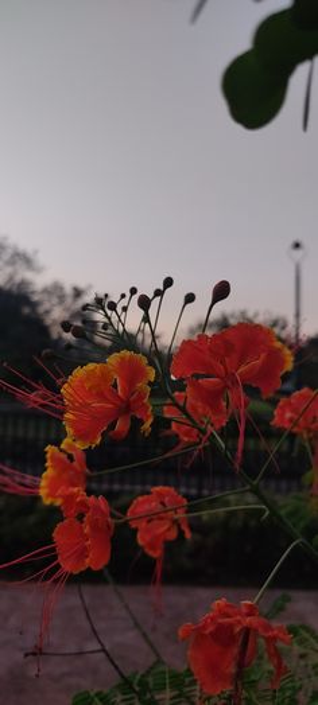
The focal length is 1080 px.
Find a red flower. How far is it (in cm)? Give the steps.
Position in the image: (231, 370)
Opposite edges: (186, 390), (283, 345)
Span in the image = √((283 - 186)² + (390 - 345)²) = 107 px
Actual span ≈ 4.6 cm
Distance from the camera = focal length × actual span / span in the image = 1080 × 4.6 / 107 = 46.4 cm
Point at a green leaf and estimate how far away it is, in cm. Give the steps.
Position in the image: (252, 92)
Opposite edges: (240, 57), (264, 124)
Span in the image = √((264 - 240)² + (124 - 57)²) = 71 px
Actual span ≈ 2.5 cm
Distance from the camera = focal length × actual span / span in the image = 1080 × 2.5 / 71 = 38.0 cm
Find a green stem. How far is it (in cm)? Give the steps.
Position in the image: (182, 506)
Opposite edges: (116, 522), (245, 489)
Span in the image = √((245 - 116)² + (522 - 489)²) = 133 px
Actual span ≈ 5.7 cm
Distance from the camera = focal length × actual span / span in the image = 1080 × 5.7 / 133 = 46.3 cm
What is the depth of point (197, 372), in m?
0.456
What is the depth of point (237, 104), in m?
0.378
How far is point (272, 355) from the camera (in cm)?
47.1
